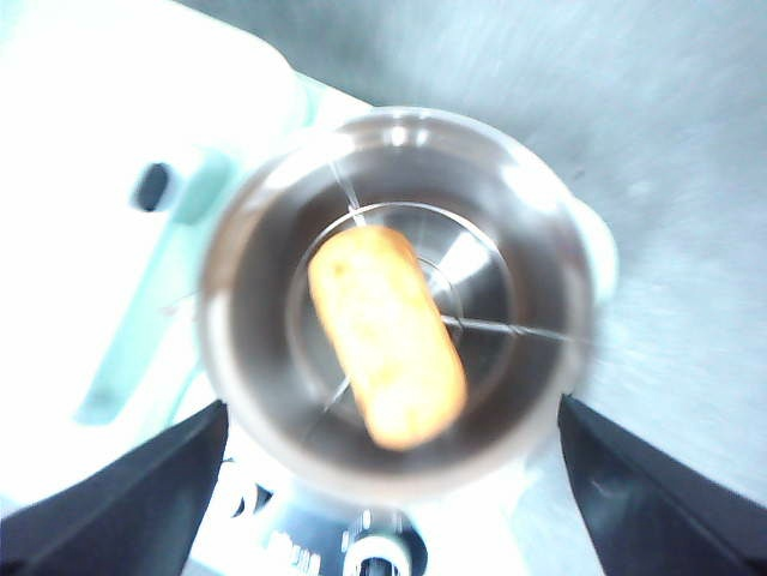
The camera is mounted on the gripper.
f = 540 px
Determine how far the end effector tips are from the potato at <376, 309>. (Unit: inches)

Close to 3.2 inches.

